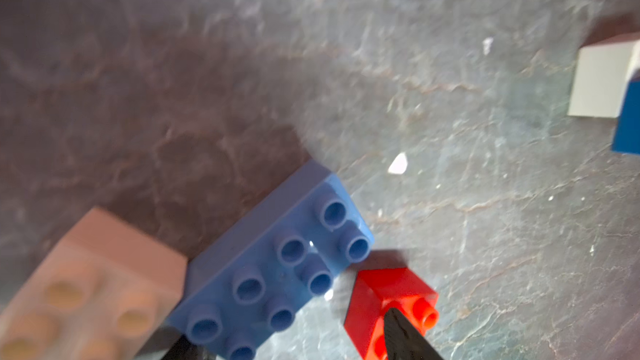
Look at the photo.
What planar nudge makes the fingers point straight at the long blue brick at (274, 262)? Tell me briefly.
Approximately 0.8 cm to the left and 3.4 cm up.

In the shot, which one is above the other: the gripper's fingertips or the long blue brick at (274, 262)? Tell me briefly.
In the shot, the long blue brick at (274, 262) is above the gripper's fingertips.

